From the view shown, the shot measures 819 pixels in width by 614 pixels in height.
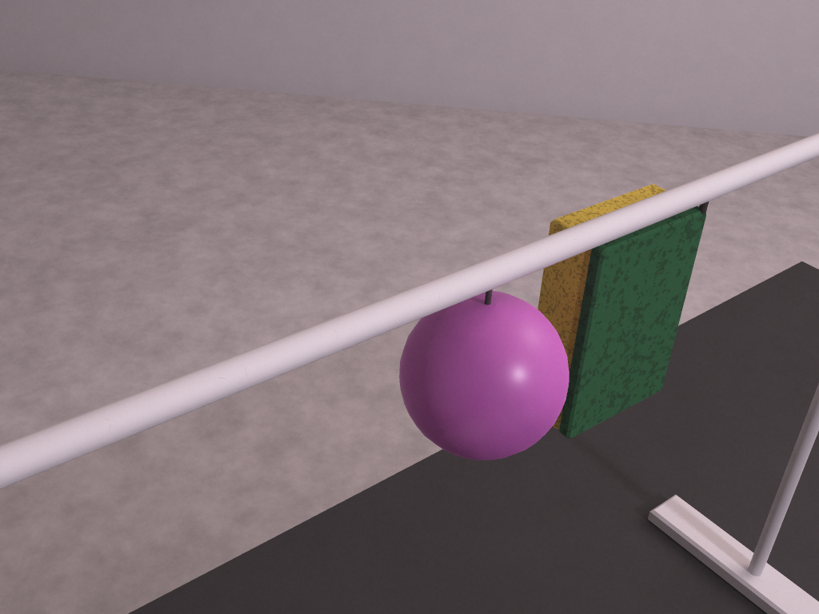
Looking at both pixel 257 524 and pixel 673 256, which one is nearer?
pixel 673 256

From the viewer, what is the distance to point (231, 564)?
2.063ft

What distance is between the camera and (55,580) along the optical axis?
1.349 metres

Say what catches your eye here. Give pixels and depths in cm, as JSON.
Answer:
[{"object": "ball", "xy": [485, 376], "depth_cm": 28.0}]

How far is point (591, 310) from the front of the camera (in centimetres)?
33.6

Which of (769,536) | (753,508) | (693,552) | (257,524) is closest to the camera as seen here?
(769,536)

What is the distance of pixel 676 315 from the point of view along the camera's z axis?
37.6 centimetres

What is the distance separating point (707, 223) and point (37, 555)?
1764 mm

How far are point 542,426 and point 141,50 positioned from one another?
2939mm

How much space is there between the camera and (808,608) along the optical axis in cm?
60.7

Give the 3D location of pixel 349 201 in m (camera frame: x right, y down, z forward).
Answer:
(-0.155, -0.273, 2.379)

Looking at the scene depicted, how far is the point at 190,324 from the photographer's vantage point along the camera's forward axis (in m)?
1.895

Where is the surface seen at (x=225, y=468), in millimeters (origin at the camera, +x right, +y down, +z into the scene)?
(-312, 274, 1557)

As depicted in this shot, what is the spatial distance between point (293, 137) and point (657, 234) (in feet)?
8.032

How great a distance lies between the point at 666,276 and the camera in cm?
35.6

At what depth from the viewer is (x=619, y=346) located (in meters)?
0.360

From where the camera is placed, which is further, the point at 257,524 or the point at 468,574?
the point at 257,524
